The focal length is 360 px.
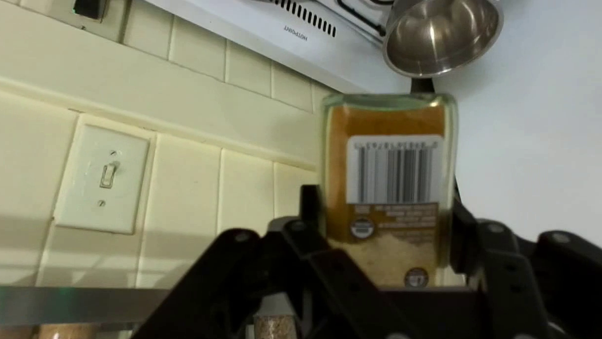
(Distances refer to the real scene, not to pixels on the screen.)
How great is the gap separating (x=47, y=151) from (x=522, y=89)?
0.681m

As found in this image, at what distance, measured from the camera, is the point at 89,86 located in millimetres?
401

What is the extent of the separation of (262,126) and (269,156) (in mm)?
46

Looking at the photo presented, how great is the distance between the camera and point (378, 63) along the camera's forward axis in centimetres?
70.0

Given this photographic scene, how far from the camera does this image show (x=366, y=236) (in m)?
0.141

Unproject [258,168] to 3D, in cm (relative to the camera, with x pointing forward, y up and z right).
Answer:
(51.8, 0.2, -6.0)

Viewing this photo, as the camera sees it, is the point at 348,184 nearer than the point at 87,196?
Yes

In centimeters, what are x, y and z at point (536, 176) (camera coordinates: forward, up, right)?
(55.8, -1.1, 36.8)

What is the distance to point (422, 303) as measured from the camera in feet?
0.297

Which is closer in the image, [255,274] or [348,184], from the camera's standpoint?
[255,274]

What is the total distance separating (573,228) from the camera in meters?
0.505

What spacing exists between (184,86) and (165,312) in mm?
432

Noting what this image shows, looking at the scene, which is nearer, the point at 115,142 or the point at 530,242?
the point at 530,242

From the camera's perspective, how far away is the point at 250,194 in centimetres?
49.4

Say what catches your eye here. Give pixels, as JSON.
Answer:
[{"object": "barcoded glass spice bottle", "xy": [392, 184]}]

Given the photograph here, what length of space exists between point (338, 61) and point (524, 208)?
15.29 inches

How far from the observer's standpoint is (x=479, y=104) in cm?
65.6

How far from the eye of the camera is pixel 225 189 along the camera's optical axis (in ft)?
1.552
